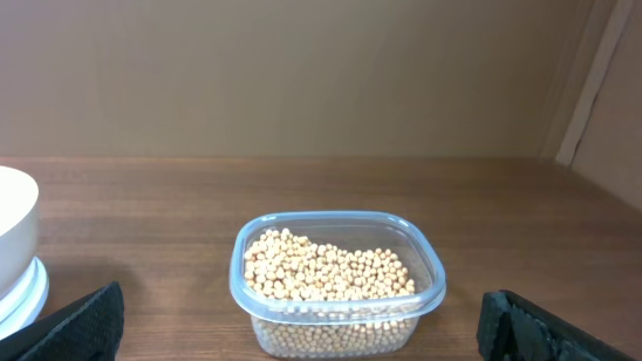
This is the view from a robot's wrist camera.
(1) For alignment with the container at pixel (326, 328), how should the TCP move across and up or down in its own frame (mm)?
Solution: 12 millimetres right, 141 millimetres down
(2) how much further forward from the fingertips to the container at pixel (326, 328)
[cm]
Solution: 12.3 centimetres
